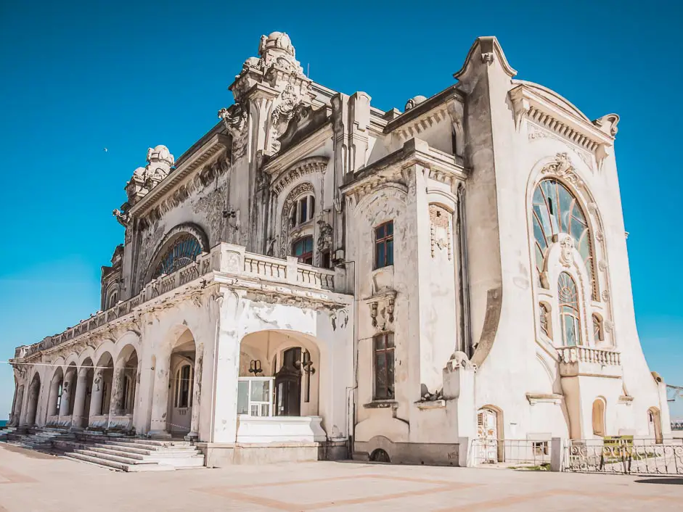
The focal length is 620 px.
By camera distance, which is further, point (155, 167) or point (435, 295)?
point (155, 167)

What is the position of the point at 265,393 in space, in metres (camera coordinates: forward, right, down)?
(20.80, -2.57, 4.64)

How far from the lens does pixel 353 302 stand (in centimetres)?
2247

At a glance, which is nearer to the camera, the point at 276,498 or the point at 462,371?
the point at 276,498

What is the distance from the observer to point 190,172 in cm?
3684

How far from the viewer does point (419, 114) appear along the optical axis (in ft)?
81.0

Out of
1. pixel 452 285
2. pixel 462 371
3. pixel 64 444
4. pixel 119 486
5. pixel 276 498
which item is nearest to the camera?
pixel 276 498

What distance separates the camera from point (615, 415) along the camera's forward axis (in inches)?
859

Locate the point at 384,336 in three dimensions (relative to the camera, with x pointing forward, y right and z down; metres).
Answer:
(21.27, 1.48, 2.79)

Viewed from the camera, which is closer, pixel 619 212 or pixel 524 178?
pixel 524 178

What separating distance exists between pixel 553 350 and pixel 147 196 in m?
30.0

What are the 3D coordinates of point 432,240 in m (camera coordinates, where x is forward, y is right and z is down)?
(20.86, 3.07, -0.53)

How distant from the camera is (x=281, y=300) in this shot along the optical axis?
2092 cm

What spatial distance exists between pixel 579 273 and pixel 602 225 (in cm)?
342

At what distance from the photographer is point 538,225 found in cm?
2376

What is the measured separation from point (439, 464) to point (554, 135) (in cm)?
1481

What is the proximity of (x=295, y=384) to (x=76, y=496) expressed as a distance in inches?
534

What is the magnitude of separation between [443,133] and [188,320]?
11866 mm

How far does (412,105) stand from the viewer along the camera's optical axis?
28.6m

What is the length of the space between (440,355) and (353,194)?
23.2 feet

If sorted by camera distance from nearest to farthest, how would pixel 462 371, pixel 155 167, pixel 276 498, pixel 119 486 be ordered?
pixel 276 498 → pixel 119 486 → pixel 462 371 → pixel 155 167

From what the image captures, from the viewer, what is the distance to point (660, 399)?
25555 mm

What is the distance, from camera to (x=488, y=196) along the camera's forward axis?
21.7m
